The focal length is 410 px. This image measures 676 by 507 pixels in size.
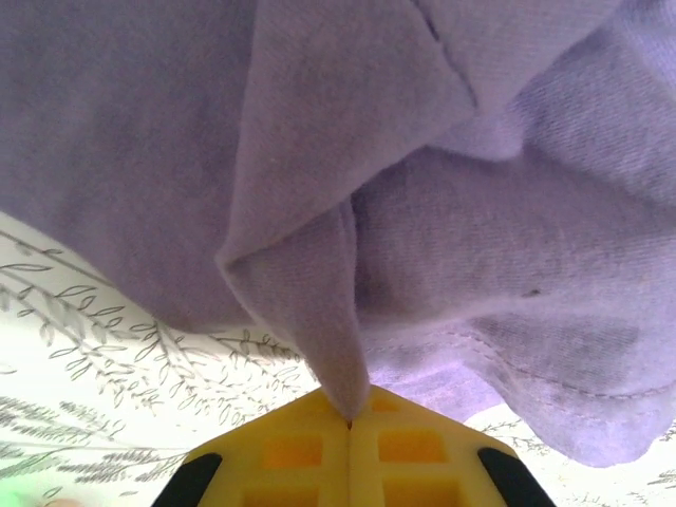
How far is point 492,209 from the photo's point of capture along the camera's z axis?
0.062 metres

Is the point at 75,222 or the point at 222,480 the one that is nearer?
the point at 222,480

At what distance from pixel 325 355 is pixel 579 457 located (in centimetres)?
6.3

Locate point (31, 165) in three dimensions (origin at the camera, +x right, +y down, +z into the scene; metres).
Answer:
(-0.056, -0.016, 0.074)

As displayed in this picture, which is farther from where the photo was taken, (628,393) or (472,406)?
(472,406)

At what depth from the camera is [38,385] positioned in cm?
10.0

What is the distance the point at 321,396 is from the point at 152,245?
46mm

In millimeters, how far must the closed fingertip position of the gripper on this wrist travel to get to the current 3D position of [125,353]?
55

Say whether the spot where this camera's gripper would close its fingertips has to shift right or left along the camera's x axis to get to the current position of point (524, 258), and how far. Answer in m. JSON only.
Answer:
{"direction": "right", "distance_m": 0.026}

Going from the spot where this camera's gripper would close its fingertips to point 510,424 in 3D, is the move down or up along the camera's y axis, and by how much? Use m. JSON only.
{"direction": "down", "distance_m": 0.020}

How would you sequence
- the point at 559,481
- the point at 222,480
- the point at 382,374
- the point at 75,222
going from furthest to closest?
the point at 559,481
the point at 382,374
the point at 75,222
the point at 222,480

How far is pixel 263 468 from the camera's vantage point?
6.0 cm

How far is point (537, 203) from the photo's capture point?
0.062 metres

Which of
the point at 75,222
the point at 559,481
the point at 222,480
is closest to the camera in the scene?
the point at 222,480

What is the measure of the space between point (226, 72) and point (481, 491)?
0.075 m

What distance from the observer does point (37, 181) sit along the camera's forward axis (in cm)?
7.5

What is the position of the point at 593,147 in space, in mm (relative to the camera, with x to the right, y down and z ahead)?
(39, -17, 63)

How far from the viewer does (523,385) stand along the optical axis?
3.25 inches

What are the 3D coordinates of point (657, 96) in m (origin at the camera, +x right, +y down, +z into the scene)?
(0.047, -0.023, 0.060)

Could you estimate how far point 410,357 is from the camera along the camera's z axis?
98mm

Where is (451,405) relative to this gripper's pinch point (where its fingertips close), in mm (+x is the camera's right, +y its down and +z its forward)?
(29, 8, 22)

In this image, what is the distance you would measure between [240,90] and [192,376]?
71 mm

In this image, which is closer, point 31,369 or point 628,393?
point 628,393

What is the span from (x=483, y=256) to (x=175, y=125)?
0.057m

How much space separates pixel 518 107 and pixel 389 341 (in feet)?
0.169

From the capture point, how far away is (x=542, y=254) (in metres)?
0.061

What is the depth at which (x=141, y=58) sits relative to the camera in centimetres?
6.7
